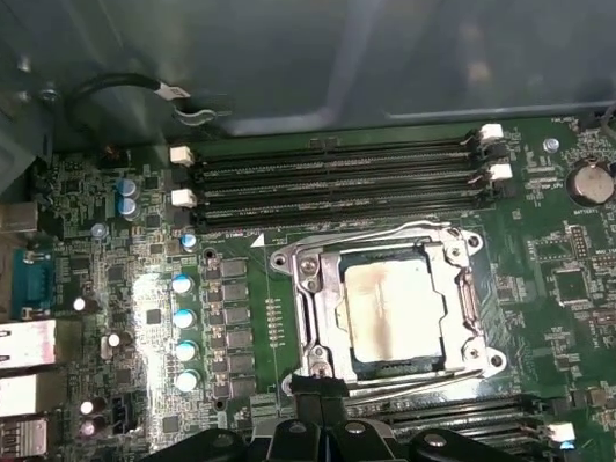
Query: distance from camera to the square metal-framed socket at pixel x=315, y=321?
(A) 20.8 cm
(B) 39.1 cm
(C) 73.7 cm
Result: A
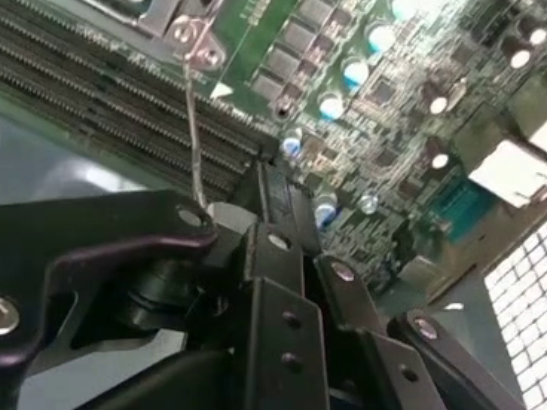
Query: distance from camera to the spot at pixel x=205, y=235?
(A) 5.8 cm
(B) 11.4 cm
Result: B
